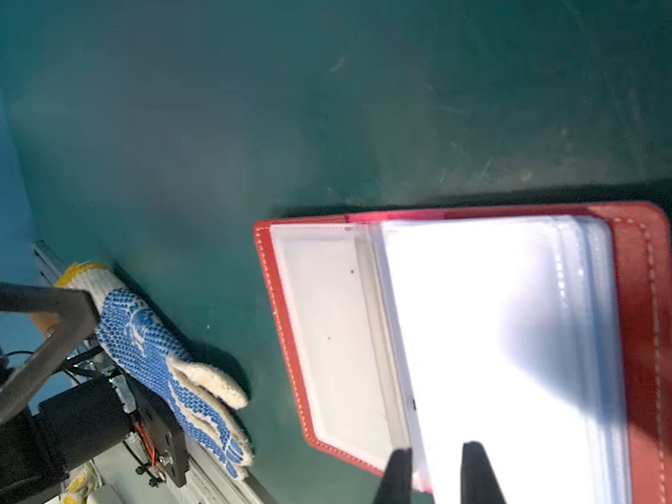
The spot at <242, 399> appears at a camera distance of 26.0 centimetres.
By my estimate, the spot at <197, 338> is 29.7 centimetres from the camera.
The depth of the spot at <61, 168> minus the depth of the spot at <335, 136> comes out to 29.2 centimetres.
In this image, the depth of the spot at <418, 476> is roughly 14.9 centimetres.
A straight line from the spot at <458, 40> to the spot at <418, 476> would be 13.5 centimetres long.
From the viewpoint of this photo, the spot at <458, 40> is 10.4 centimetres away.
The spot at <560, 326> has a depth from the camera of 9.3 centimetres.
